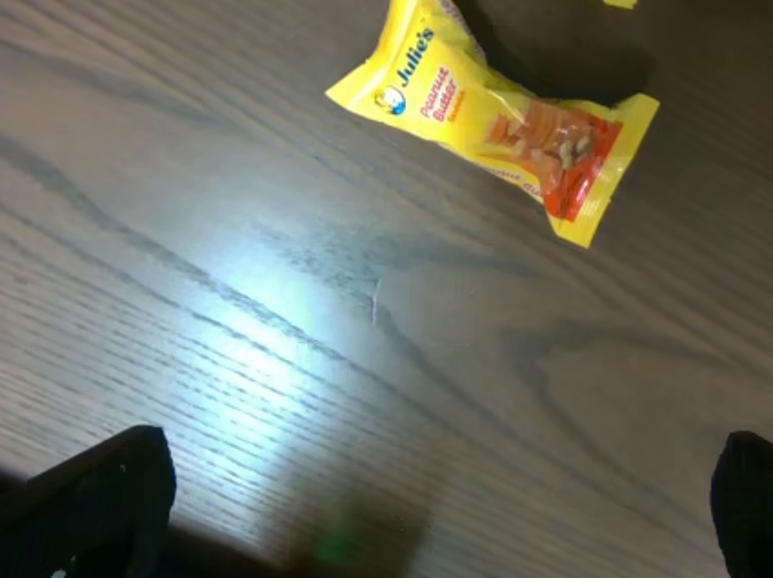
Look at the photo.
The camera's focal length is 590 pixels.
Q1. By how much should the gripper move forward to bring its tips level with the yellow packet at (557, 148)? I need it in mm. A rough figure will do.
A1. 147

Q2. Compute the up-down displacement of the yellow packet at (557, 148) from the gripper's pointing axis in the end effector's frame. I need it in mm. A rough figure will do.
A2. 9 up

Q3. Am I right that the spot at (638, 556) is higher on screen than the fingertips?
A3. no

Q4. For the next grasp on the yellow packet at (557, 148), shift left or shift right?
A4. right

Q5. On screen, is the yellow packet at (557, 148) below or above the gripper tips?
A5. above

